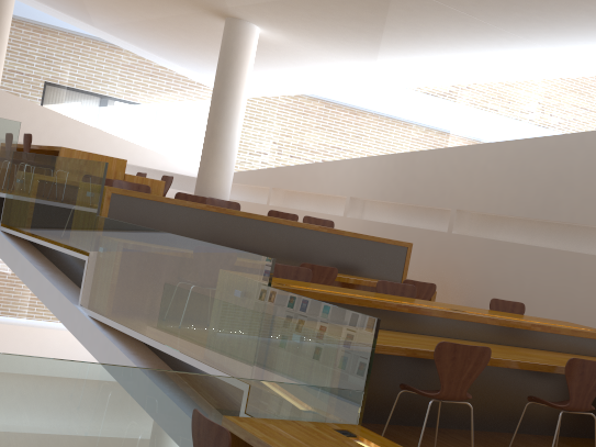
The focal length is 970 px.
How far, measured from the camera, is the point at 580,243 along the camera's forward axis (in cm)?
906

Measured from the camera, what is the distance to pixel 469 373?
531cm

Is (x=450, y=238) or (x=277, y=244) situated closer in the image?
(x=277, y=244)

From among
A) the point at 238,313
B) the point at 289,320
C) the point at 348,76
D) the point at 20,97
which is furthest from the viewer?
the point at 20,97

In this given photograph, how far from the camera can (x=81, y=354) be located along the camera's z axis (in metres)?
15.4

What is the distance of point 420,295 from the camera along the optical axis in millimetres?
9005

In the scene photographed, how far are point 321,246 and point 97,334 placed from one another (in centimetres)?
246

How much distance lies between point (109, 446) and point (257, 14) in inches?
302

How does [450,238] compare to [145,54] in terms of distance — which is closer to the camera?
[450,238]

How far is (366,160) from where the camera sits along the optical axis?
1215 centimetres

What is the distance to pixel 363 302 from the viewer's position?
613cm

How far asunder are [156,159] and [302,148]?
2979mm

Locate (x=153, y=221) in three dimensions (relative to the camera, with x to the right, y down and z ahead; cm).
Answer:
(-125, -2, 842)

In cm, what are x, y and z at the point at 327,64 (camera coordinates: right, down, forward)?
(39, -205, 1265)

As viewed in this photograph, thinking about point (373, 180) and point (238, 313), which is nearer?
point (238, 313)

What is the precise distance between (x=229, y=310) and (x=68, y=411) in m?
1.95

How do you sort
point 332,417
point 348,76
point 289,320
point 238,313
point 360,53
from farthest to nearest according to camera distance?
point 348,76, point 360,53, point 238,313, point 289,320, point 332,417

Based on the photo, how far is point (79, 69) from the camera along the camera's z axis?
15301 millimetres

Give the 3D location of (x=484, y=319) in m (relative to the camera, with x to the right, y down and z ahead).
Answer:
(1.27, 0.65, 6.60)

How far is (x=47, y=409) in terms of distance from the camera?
4.25m

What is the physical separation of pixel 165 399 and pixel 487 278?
19.4 feet

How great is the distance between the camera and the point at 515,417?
6.76 m

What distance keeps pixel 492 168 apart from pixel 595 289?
1.98 m
